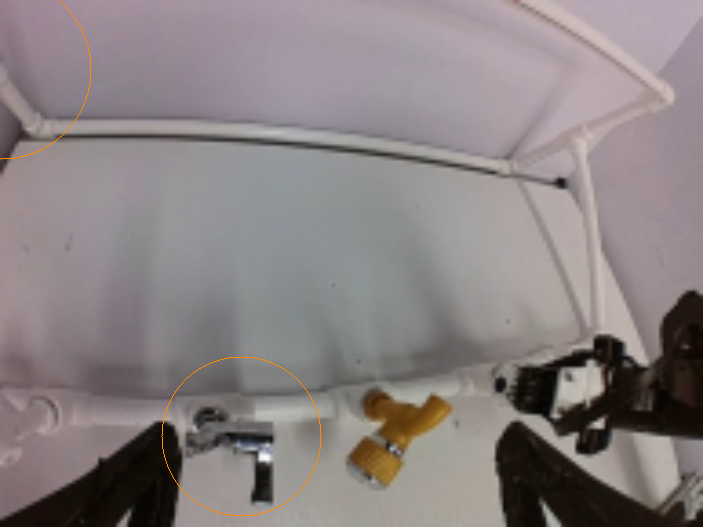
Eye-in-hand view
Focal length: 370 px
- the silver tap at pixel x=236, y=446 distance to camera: 10 inches.
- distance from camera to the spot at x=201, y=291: 16 inches.
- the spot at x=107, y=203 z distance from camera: 16 inches.
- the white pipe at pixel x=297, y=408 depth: 14 inches.
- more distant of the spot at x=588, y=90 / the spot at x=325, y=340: The spot at x=588, y=90.
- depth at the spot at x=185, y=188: 18 inches.
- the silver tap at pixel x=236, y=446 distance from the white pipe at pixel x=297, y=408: 4 inches.
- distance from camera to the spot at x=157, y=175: 18 inches.
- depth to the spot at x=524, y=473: 3 inches.
